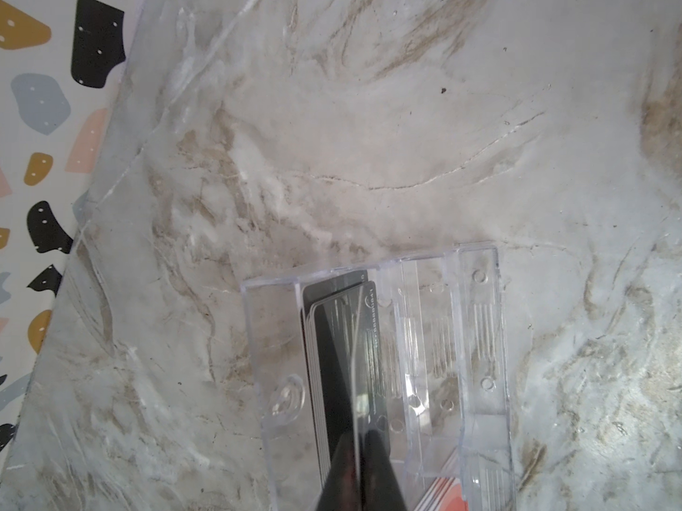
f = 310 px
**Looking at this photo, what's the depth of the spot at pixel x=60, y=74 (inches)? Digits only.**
9.3

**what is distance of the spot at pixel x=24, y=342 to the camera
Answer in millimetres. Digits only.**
301

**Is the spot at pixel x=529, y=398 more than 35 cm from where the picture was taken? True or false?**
False.

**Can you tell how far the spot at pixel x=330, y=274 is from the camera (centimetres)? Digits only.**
20.5

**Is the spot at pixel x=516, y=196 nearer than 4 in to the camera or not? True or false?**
False.

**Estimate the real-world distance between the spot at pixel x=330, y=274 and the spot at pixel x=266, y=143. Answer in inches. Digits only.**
3.7

